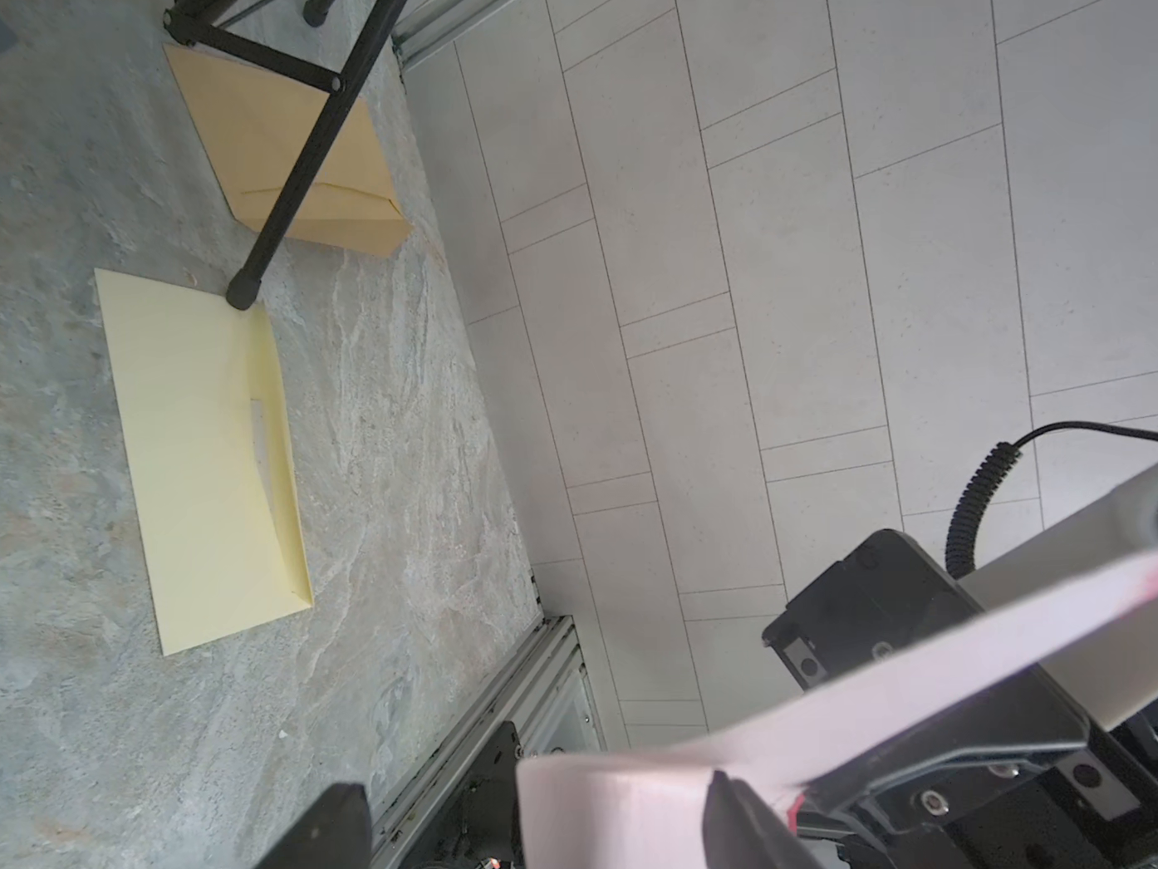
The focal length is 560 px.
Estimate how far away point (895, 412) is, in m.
0.585
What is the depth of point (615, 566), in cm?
76.3
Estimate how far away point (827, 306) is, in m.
0.584
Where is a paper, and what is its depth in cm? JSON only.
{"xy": [195, 365], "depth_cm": 37.1}
